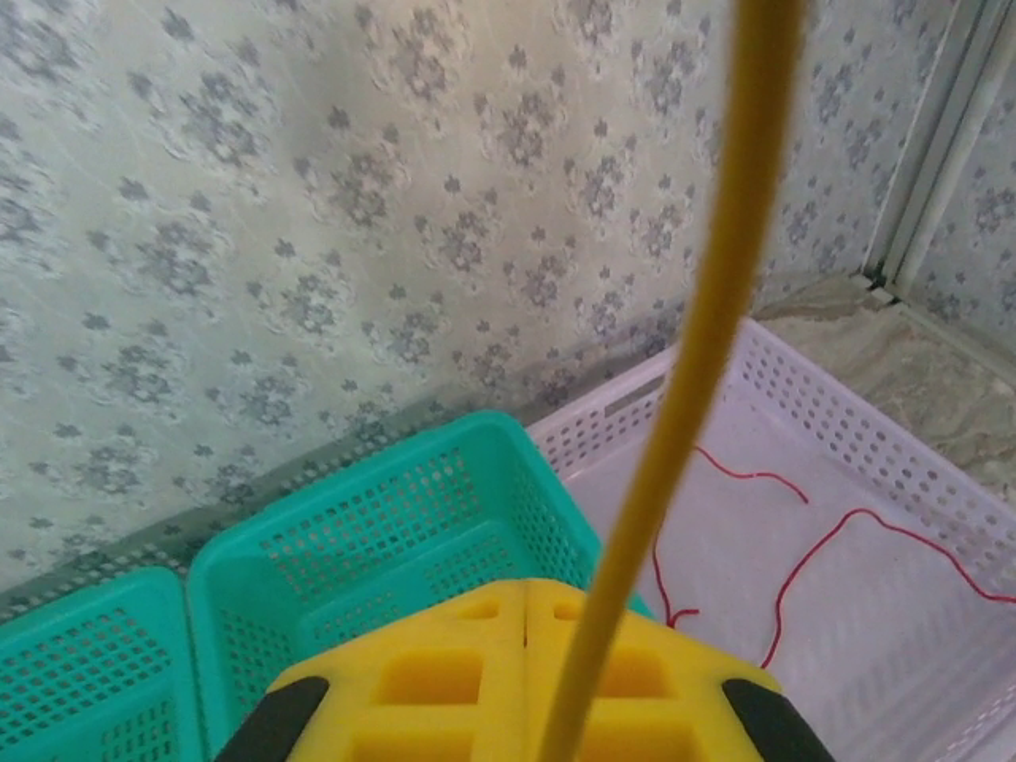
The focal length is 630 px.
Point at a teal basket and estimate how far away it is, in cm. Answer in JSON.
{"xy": [456, 508], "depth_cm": 52.9}
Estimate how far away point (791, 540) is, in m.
0.501
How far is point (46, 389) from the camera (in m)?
0.375
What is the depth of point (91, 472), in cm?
42.4
